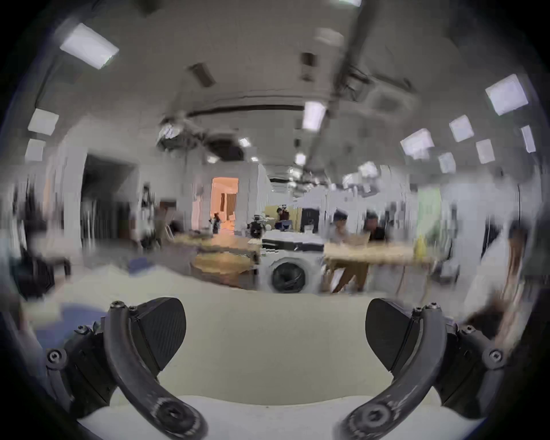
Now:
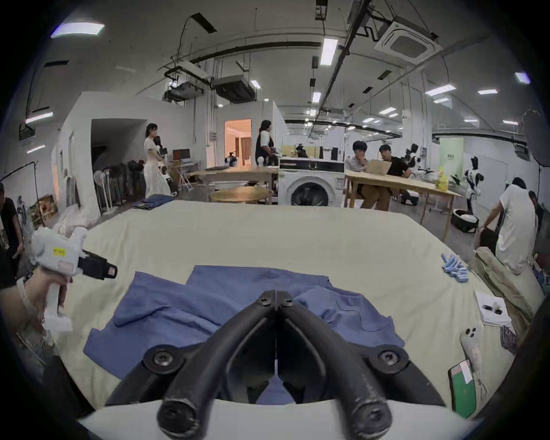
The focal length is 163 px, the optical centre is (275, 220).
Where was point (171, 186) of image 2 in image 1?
[154, 237]
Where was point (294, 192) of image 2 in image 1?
[275, 269]
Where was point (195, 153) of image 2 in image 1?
[181, 206]
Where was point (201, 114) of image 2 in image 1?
[191, 168]
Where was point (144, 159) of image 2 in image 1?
[131, 203]
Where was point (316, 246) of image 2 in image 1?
[294, 346]
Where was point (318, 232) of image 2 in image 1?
[296, 329]
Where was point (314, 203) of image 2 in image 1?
[294, 277]
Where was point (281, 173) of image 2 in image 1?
[262, 252]
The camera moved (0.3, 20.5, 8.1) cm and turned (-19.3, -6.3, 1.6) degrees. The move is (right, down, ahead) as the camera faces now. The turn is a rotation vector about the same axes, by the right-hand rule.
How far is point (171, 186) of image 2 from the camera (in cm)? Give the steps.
In image 1: (154, 237)
Lens distortion: too large to triangulate
Depth by eye ≈ 328.6 cm
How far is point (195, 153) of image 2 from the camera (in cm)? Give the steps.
In image 1: (181, 206)
Lens distortion: too large to triangulate
Depth by eye ≈ 536.1 cm
